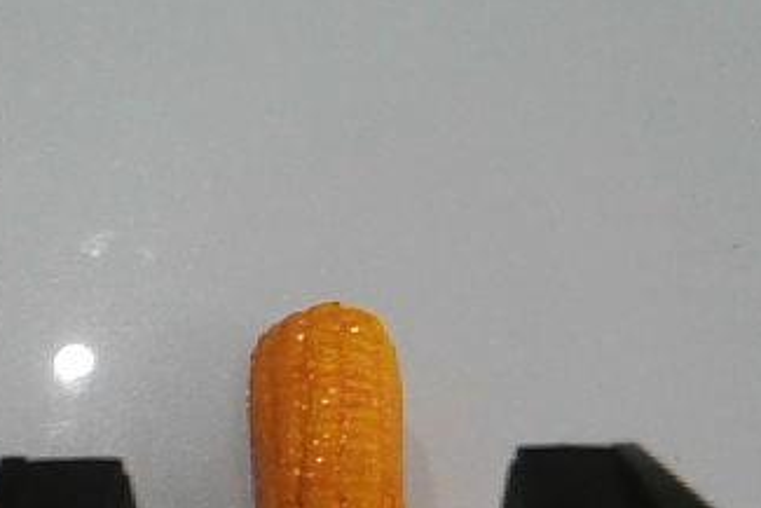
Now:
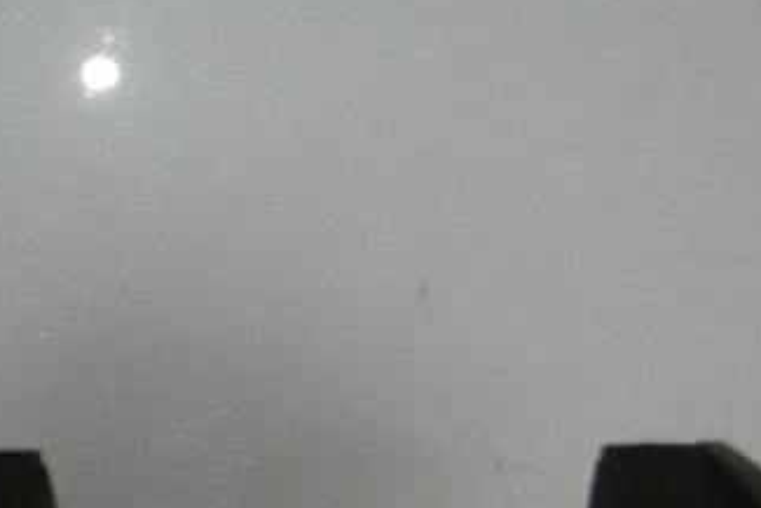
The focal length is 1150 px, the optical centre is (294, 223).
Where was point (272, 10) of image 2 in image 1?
[237, 376]
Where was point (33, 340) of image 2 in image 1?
out of view
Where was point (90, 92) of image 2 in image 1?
hidden
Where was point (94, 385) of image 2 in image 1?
out of view
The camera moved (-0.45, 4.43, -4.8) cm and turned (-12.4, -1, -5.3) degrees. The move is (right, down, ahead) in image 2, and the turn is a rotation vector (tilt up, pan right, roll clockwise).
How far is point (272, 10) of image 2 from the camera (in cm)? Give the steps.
In image 1: (237, 376)
Lens distortion: small
Corrected for the turn = (237, 376) rotated by (12.4, 1, 5.3) degrees = (255, 121)
Shift in y = 121 − 10 = 111 px
Pixels from centre = 121 − 223 = -102 px
Depth = (focal length × move down − pixels from centre × move ahead) ÷ shift = (1150 × 4.43 − (-102) × (-4.8)) ÷ 111 = (5094.5 − 489.6) ÷ 111 = 4604.9 ÷ 111 = 41.5 cm
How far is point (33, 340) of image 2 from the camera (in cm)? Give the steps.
In image 1: out of view, so can't triangulate
Depth by eye ≈ 36.5 cm
